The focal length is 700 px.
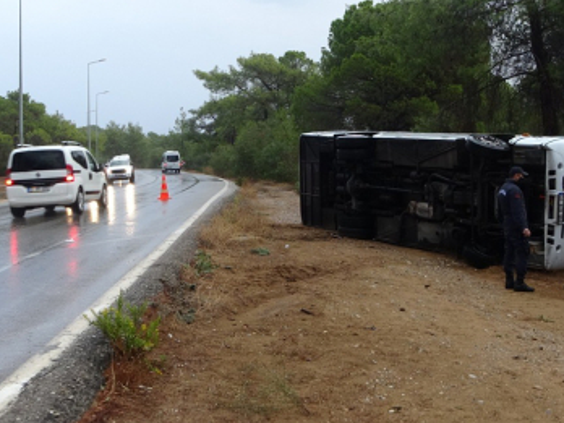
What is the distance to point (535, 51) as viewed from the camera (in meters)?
18.1

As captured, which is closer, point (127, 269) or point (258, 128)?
point (127, 269)

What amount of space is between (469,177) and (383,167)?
7.51 feet

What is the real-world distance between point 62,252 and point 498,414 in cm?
929

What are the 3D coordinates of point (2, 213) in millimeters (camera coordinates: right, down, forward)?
(-8761, 44, 21967)

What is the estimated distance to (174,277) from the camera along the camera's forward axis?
9.39 meters

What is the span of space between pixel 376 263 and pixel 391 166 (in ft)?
9.34

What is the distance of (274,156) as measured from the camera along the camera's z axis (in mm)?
44625

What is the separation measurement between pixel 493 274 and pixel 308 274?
298 centimetres

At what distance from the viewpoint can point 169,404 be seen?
4813 mm

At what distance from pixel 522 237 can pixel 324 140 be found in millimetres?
5860

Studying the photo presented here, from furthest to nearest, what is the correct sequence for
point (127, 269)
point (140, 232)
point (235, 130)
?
point (235, 130) > point (140, 232) > point (127, 269)

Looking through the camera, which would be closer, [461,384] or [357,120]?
[461,384]

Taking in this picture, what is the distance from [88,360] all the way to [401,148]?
26.6 feet

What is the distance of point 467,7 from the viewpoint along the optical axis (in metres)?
17.9

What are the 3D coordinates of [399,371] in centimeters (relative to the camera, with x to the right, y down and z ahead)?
(89, 121, 533)

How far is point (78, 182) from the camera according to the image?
19593mm

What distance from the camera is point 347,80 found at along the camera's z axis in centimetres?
2812

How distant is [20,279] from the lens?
950cm

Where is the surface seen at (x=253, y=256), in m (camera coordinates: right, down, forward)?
(-0.46, 0.74, 11.45)

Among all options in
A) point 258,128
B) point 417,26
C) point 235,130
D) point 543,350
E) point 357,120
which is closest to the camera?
point 543,350

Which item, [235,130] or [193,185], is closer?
[193,185]

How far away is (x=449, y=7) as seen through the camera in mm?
18065
